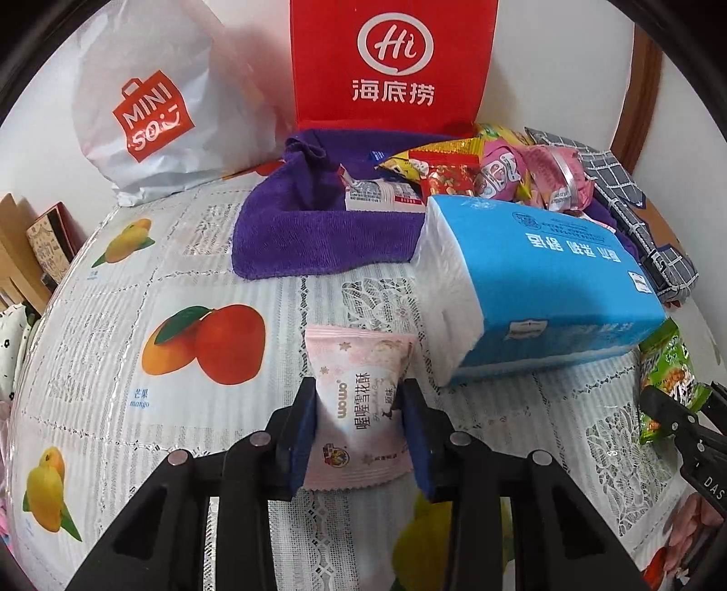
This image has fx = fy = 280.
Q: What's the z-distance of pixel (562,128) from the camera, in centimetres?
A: I'd say 34.5 centimetres.
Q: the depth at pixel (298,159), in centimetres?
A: That's 18.3 centimetres.
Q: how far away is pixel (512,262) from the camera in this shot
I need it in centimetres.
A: 9.9 centimetres, roughly.
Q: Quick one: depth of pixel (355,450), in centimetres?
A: Looks like 9.9 centimetres.
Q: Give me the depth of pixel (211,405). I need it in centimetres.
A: About 11.8 centimetres.
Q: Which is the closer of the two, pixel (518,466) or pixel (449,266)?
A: Pixel (518,466) is closest.
